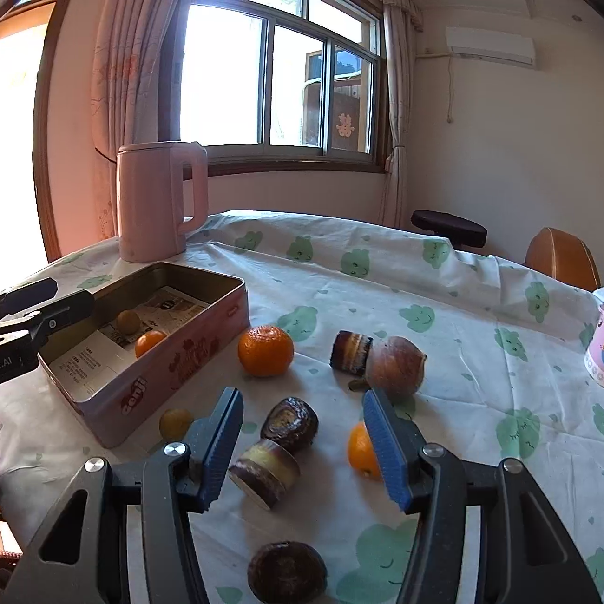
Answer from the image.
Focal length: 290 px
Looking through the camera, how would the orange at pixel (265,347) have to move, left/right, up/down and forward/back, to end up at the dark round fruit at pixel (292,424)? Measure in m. 0.022 meters right / 0.043 meters down / 0.053 meters back
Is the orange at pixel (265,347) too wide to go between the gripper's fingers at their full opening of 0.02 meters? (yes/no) yes
